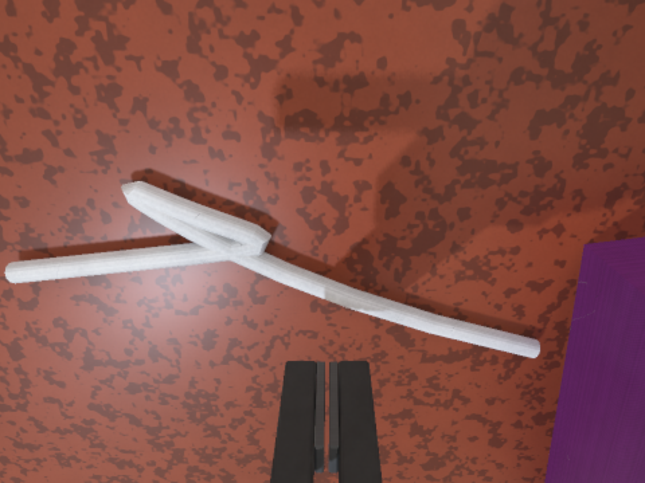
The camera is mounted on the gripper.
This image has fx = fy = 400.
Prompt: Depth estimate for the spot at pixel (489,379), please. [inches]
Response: 5.7

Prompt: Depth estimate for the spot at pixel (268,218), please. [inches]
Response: 4.6

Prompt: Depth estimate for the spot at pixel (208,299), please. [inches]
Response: 5.2

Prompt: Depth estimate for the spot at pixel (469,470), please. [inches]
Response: 6.7

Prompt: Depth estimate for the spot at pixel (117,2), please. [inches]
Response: 3.7

